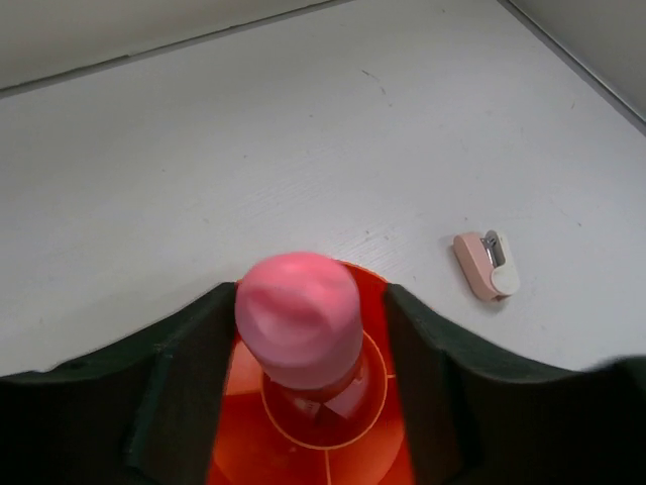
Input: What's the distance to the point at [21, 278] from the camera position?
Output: 30.2 centimeters
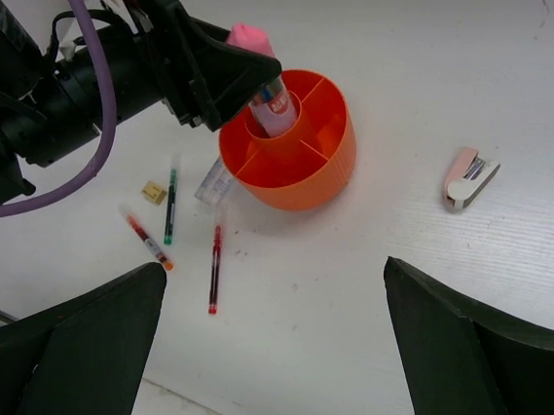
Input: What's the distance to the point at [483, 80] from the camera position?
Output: 45.7 centimeters
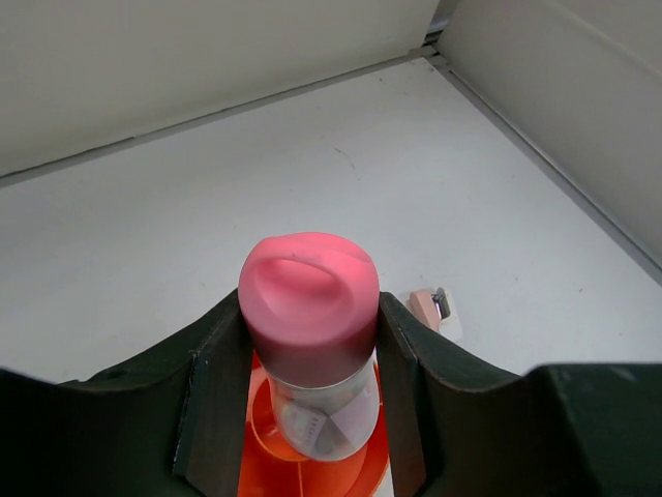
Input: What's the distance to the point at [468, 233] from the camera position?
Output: 51.5 centimeters
